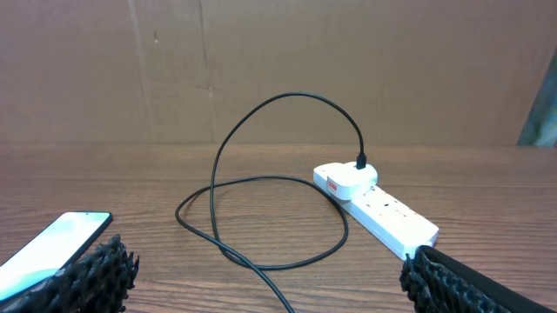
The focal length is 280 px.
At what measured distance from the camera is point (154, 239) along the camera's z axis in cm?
36.6

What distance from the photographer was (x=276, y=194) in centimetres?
45.4

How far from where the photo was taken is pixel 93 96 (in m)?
0.620

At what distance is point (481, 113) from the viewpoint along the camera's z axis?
57.8 cm

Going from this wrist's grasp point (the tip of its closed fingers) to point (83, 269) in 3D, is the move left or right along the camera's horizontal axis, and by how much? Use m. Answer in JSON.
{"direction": "left", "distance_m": 0.050}

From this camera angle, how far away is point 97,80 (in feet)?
1.984

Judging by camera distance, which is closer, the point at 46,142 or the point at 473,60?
the point at 473,60

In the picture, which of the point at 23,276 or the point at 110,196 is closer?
the point at 23,276

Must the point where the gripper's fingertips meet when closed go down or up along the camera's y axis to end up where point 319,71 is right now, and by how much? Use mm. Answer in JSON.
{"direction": "up", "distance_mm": 203}

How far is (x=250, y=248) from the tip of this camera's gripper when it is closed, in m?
0.267

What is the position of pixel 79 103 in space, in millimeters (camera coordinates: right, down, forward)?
(-441, -118, 628)

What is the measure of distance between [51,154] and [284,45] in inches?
21.68

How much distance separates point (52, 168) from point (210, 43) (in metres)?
0.399

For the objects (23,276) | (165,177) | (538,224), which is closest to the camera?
(23,276)

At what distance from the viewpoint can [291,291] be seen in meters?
0.291

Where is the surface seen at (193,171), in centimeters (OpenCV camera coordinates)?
(-15.3, 3.1, 52.6)

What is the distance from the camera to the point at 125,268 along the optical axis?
0.089 metres

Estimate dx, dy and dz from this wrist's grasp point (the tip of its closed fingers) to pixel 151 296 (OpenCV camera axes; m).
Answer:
(-0.128, 0.111, 0.196)

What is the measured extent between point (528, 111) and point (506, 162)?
13.2cm

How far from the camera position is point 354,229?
14.72 inches

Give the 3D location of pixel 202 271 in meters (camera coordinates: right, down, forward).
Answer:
(-0.083, 0.132, 0.318)

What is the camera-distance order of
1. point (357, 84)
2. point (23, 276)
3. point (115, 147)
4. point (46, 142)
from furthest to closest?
point (46, 142) → point (115, 147) → point (357, 84) → point (23, 276)

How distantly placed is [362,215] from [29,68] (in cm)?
73.6

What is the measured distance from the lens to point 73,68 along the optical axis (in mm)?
596

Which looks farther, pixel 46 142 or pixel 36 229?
pixel 46 142

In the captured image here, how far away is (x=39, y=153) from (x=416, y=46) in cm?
81.8

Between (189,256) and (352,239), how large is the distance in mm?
203
